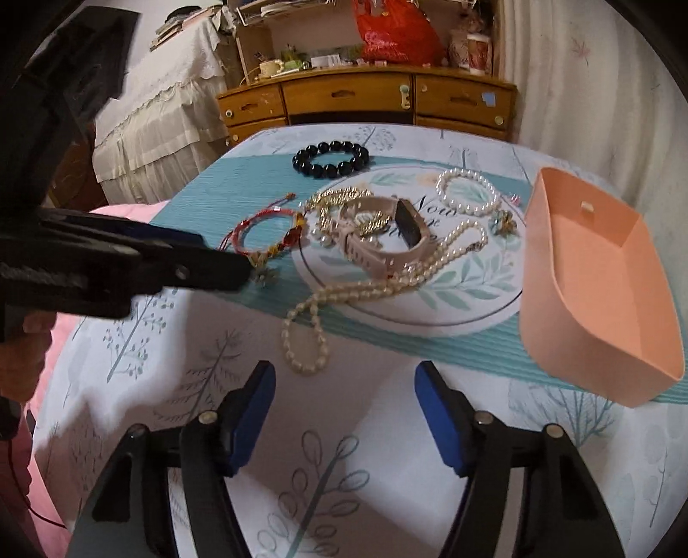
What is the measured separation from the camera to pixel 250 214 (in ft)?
0.791

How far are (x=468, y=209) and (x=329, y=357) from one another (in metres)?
0.166

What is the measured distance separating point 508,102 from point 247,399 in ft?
3.317

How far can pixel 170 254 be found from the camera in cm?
8.7

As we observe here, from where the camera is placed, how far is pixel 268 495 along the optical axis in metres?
0.091

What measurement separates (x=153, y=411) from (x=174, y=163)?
1.441 meters

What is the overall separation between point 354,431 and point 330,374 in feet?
0.110

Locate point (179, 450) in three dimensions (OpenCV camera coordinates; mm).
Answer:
(-52, 53, 57)

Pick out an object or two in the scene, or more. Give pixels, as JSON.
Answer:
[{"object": "pearl necklace", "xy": [306, 340]}]

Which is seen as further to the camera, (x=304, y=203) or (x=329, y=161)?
(x=329, y=161)

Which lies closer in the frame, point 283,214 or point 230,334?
point 230,334

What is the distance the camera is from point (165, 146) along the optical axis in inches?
40.14

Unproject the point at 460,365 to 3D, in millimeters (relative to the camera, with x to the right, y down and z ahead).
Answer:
(62, 45, 126)

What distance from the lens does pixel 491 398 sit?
11.0 cm

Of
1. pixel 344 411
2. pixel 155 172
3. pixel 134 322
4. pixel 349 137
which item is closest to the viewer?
pixel 344 411

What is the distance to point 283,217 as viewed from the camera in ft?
0.752

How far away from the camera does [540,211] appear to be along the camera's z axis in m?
0.145

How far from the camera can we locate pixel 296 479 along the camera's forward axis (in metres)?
0.097
